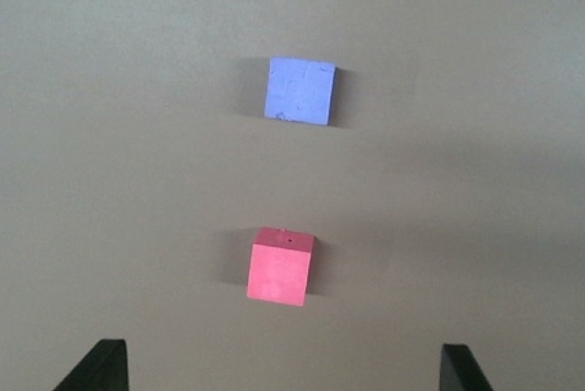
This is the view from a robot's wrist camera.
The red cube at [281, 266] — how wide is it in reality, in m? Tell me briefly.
Looks like 0.063 meters.
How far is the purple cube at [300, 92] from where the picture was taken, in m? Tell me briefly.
Estimated at 0.507 meters.
